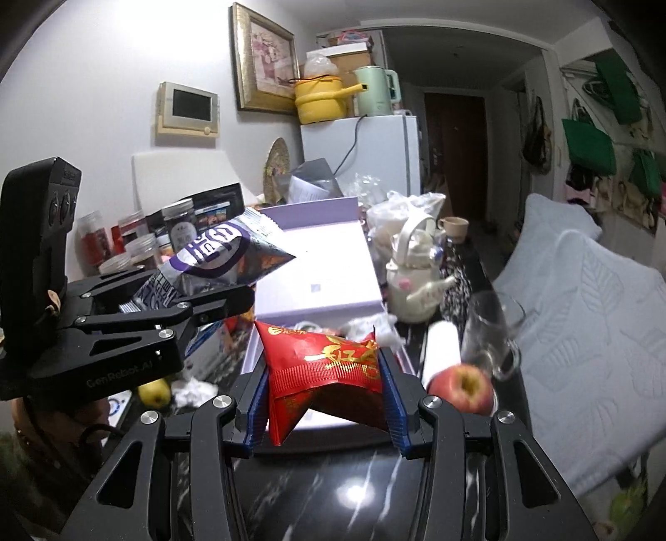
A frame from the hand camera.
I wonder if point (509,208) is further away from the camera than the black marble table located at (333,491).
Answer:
yes
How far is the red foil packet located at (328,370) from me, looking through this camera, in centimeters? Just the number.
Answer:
9.7
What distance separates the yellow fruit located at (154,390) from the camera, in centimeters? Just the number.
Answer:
29.9
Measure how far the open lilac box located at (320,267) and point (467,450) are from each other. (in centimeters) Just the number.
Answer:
43.5
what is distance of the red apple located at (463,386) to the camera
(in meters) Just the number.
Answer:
0.229
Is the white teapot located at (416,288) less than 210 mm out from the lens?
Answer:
no
